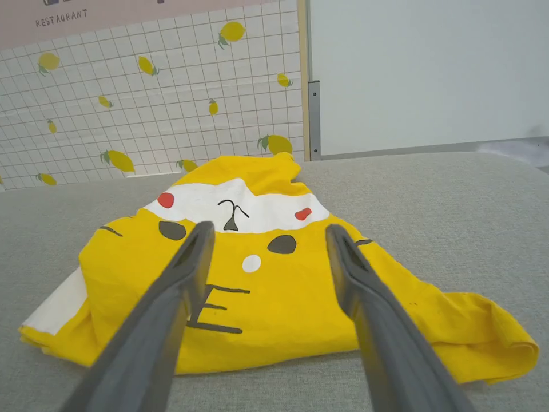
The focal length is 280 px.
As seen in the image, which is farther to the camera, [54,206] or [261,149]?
[261,149]

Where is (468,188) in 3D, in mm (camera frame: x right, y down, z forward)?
(241, -22, 357)

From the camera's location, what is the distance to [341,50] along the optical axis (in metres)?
0.977

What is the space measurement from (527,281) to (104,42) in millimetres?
1061

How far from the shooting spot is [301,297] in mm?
205

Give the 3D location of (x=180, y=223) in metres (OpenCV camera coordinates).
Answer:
(-0.099, 0.019, 0.294)

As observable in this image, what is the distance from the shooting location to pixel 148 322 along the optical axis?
0.211 feet

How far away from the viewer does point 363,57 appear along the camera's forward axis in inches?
38.93

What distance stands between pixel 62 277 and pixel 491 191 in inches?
19.51

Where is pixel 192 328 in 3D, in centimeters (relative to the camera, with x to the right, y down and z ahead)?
(-5.4, 8.2, 18.5)

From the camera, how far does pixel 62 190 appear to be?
18.24 inches

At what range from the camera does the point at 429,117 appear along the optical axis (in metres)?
1.103

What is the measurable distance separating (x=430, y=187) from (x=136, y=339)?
38.0 cm

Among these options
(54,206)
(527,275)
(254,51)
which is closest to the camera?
(527,275)

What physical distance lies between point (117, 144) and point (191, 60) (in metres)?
0.409

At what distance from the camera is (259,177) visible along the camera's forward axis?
36.2 centimetres

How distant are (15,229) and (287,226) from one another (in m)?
0.378

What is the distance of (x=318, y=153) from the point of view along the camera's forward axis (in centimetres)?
114.1

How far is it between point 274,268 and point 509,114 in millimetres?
1307

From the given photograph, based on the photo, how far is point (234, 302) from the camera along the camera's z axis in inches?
8.07

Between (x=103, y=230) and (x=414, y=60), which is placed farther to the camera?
(x=414, y=60)

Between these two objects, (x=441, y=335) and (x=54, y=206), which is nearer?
(x=441, y=335)

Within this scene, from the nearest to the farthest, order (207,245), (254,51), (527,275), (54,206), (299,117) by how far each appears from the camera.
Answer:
(207,245) < (527,275) < (54,206) < (254,51) < (299,117)
